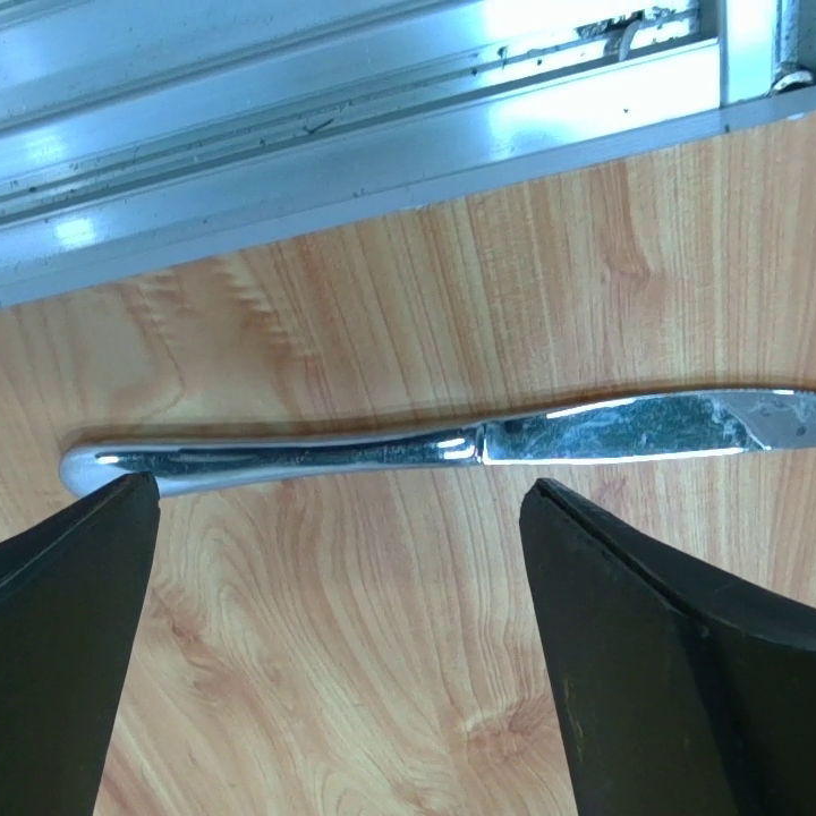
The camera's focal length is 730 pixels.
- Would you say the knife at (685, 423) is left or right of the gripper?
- right
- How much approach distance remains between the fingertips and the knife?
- Roughly 1.5 centimetres.
